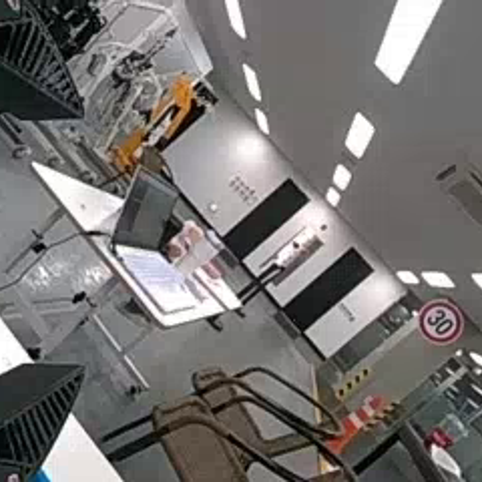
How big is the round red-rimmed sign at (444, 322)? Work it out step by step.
Real size: about 48.6 cm
Edges: (418, 322), (464, 322)
Size in the image = 464 - 418 = 46 px
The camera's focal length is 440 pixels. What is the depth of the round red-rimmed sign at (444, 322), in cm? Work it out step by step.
Distance = focal length * real size / size in the image = 440 * 48.6 / 46 = 464.9 cm
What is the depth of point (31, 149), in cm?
371.1
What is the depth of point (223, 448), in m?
1.546
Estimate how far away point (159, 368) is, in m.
2.804
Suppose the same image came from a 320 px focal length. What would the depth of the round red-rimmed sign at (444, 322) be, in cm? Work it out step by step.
Distance = focal length * real size / size in the image = 320 * 48.6 / 46 = 338.1 cm
